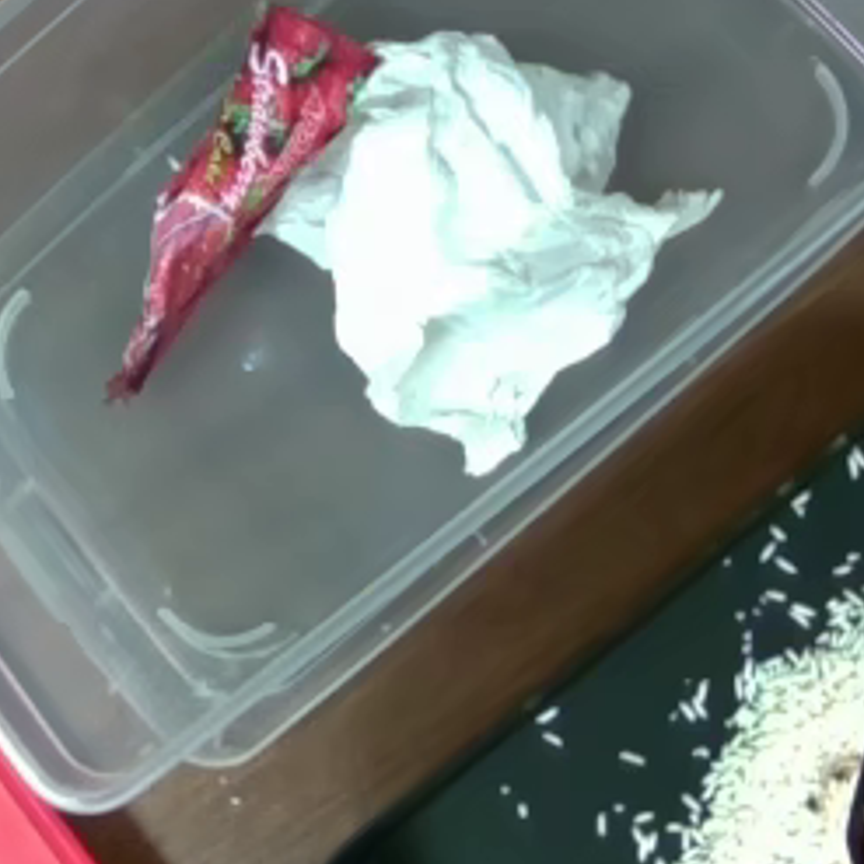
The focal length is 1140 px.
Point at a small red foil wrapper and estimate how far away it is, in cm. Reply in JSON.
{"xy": [306, 64], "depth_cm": 35.3}
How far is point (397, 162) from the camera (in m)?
0.330
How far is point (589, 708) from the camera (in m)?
0.342
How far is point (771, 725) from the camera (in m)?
0.333
